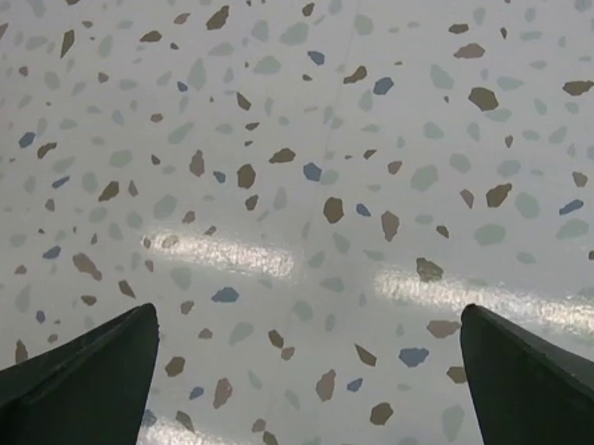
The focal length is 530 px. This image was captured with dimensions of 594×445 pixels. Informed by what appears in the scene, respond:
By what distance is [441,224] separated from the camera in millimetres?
349

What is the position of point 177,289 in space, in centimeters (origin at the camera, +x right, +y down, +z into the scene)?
(-8.6, 4.9, 37.9)

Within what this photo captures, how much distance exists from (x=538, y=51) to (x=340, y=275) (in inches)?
8.20

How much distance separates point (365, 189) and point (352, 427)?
15.9 cm

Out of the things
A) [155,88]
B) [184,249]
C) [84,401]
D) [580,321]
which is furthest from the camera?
[155,88]

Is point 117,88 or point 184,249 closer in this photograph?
point 184,249

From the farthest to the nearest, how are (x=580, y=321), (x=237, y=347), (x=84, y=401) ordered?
1. (x=237, y=347)
2. (x=580, y=321)
3. (x=84, y=401)

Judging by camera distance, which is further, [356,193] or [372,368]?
[356,193]

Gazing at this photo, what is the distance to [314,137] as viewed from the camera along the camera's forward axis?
38.6cm

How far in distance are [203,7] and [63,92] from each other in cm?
13.6

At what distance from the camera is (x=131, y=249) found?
1.297ft

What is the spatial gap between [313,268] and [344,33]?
18.0cm

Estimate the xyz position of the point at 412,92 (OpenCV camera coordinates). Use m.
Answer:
(0.083, -0.092, 0.379)

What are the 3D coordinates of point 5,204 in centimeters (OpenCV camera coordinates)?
(-23.6, -1.4, 43.2)

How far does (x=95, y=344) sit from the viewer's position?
0.110 metres

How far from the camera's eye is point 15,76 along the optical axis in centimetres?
46.4

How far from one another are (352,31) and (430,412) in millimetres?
279

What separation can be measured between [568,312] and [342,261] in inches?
5.75

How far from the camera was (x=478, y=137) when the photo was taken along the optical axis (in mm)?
359

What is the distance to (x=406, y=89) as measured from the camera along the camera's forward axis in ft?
1.247

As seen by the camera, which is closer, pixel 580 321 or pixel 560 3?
pixel 580 321

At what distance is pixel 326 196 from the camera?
372mm

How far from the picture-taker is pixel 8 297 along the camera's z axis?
408 mm
